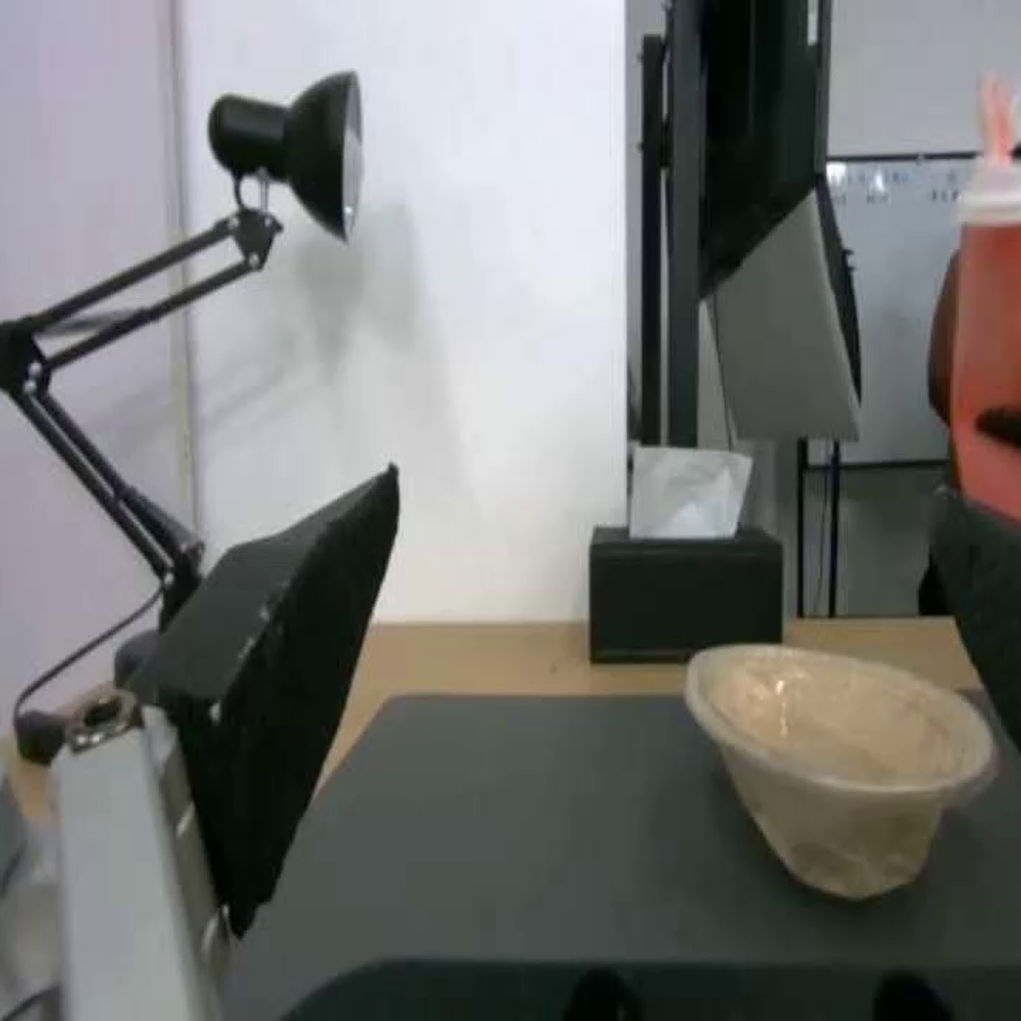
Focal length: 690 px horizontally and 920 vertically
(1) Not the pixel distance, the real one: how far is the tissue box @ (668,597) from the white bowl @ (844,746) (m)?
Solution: about 0.271 m
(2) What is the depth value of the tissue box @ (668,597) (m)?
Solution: about 0.690 m
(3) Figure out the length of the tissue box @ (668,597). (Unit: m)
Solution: about 0.192 m
